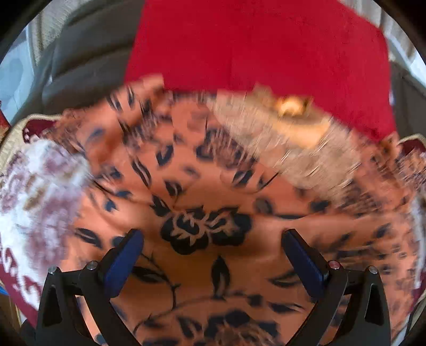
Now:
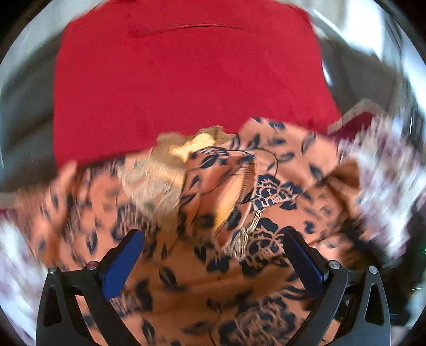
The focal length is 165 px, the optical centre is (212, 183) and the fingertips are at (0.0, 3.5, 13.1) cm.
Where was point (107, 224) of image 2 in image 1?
[190, 140]
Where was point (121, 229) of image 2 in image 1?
[208, 149]
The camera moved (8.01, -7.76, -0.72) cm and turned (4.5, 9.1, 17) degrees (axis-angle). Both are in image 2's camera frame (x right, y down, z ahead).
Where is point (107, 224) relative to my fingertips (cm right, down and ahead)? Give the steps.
Same point in image 1: (190, 140)
Lens distortion: too large to triangulate
Depth by eye ≈ 18.9 cm
Right of the camera ≈ -14.6 cm
Down from the camera ≈ 5.7 cm
Offset = (right, down, depth) - fingertips = (-14.6, 5.7, 18.9) - (0.0, 3.5, 13.1) = (-14.6, 2.2, 5.8) cm
If I closed now, would that point be between the fingertips? no
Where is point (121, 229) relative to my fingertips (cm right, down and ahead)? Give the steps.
Same point in image 1: (208, 149)
Lens distortion: too large to triangulate
Depth by eye ≈ 18.9 cm
Right of the camera ≈ -12.2 cm
Down from the camera ≈ 6.2 cm
Offset = (right, down, depth) - fingertips = (-12.2, 6.2, 18.9) - (0.0, 3.5, 13.1) = (-12.2, 2.7, 5.8) cm
If I closed now, would that point be between the fingertips? no
